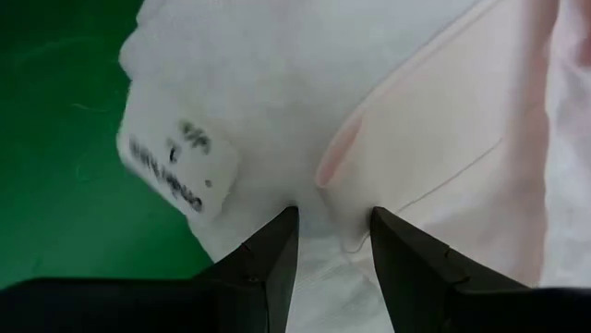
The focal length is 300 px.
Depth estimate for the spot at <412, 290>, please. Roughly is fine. About 71 mm.
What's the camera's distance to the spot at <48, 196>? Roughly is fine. About 111 mm.
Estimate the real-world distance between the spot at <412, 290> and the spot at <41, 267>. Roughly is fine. About 129 mm.
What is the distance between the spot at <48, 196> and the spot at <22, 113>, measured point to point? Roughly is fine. About 32 mm.
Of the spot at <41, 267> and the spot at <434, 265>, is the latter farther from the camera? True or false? False.
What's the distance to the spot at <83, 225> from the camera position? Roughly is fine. About 113 mm.
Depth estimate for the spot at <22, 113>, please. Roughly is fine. About 111 mm.
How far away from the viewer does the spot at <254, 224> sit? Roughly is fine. About 112 mm.
